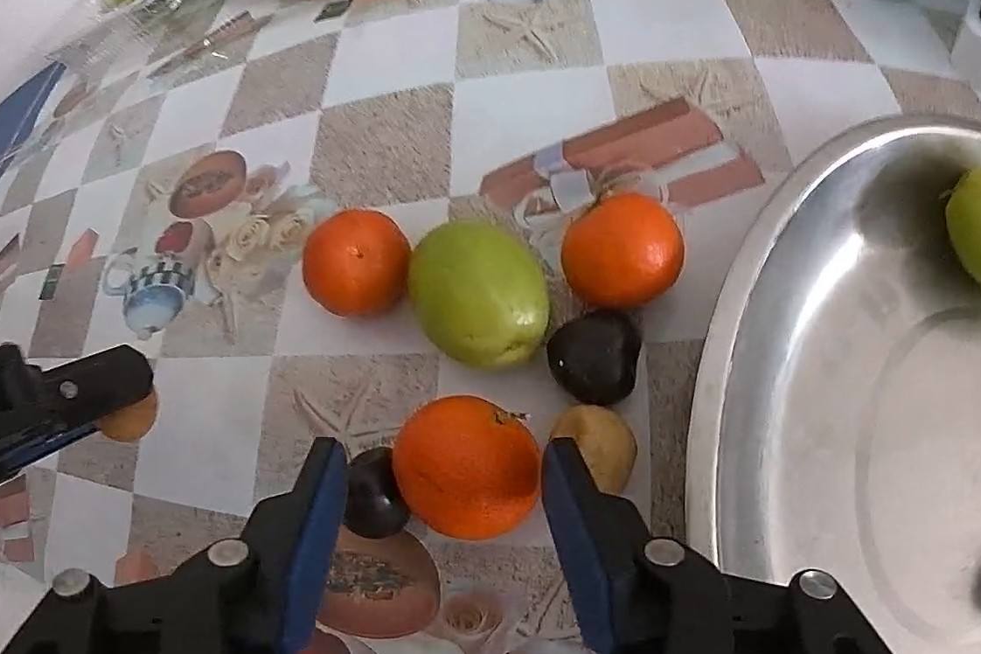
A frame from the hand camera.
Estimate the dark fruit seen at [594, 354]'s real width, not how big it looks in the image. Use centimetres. About 2.6 cm
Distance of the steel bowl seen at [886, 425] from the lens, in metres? About 0.119 m
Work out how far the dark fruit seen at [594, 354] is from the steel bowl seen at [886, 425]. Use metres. About 0.099 m
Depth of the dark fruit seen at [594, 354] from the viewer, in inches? About 5.5 in
